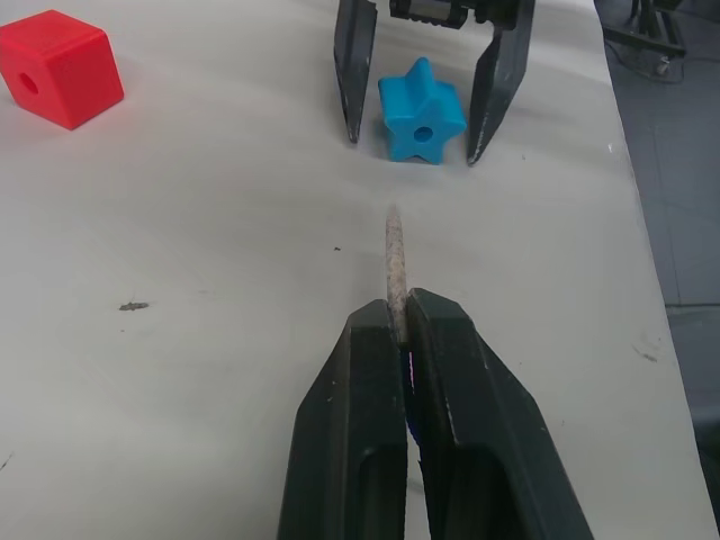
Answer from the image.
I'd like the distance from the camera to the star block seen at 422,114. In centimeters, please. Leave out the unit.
16.5
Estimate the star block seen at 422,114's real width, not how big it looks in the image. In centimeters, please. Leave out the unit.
3.1
